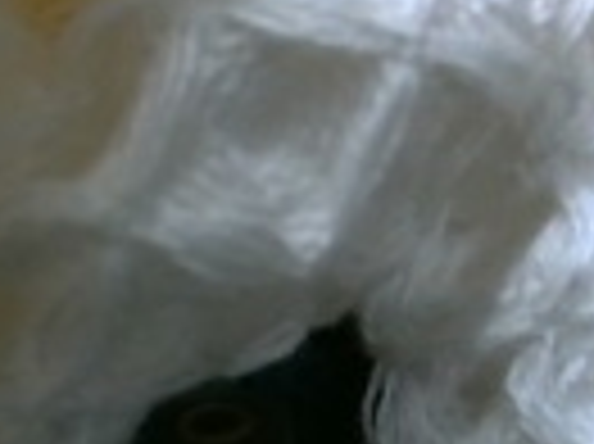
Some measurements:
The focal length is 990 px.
Estimate how far from the lens the point at x=260, y=274 is.
=> about 2.5 inches
Depth reading at the fluffy white knitted cloth at x=79, y=106?
=> about 2.4 inches
Camera-to-point at x=387, y=378 range?
=> about 2.9 inches
dist the fluffy white knitted cloth at x=79, y=106 to the point at x=260, y=274?
=> about 0.6 inches
Give the depth of the point at x=201, y=206 relative to the camera.
=> about 2.4 inches
distance from camera to the point at x=446, y=52?
=> about 2.3 inches
camera to the point at x=188, y=219 distance pls
=> about 2.4 inches
